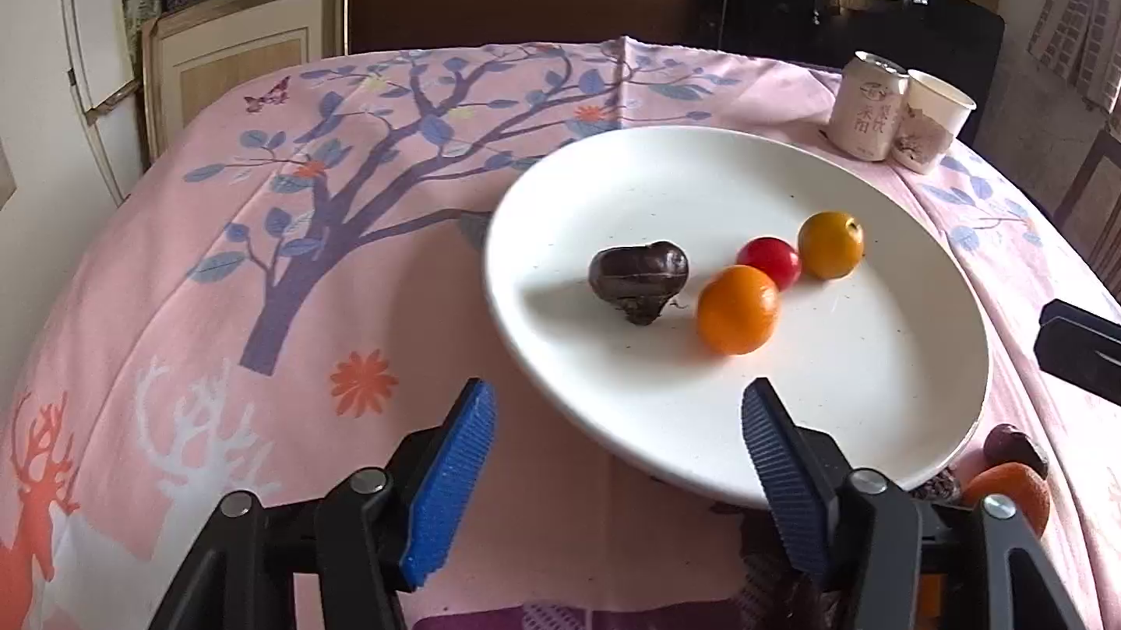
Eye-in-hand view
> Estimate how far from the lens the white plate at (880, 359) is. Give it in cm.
21 centimeters.
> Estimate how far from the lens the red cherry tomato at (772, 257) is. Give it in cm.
22 centimeters.
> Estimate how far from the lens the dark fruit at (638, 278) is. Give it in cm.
19 centimeters.
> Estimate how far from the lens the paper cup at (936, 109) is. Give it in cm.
34 centimeters.
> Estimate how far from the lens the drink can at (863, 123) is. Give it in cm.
37 centimeters.
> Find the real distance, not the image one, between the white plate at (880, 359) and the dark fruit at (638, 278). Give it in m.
0.13 meters.
